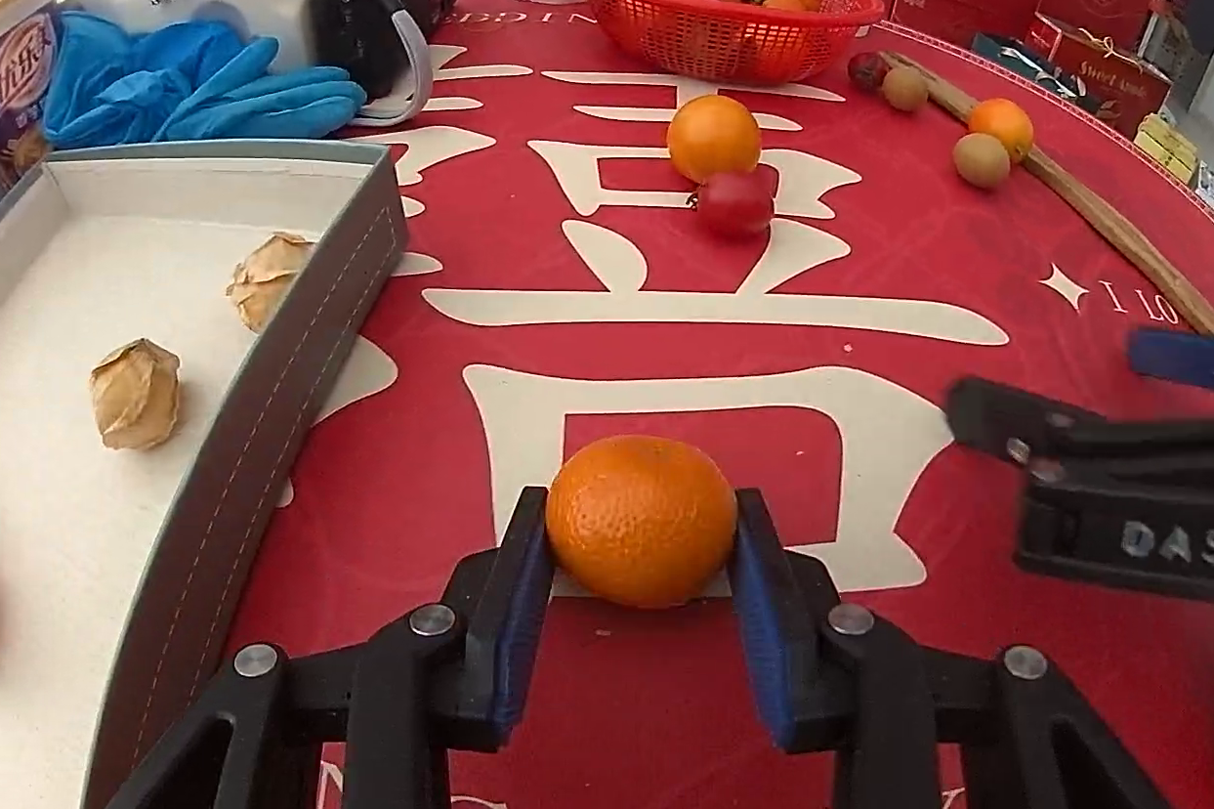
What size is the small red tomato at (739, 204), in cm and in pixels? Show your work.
Real span ≈ 2.5 cm
Endpoints: (695, 206), (774, 203)
Apparent span = √((774 − 695)² + (206 − 203)²) = 79 px
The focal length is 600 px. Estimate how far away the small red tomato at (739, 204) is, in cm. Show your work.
Depth = focal length × real span ÷ apparent span = 600 × 2.5 ÷ 79 = 19.0 cm
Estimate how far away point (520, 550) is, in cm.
9.7
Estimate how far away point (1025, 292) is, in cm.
19.4
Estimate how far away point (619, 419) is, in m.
0.148
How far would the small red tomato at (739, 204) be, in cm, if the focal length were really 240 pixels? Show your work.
Depth = focal length × real span ÷ apparent span = 240 × 2.5 ÷ 79 = 7.6 cm
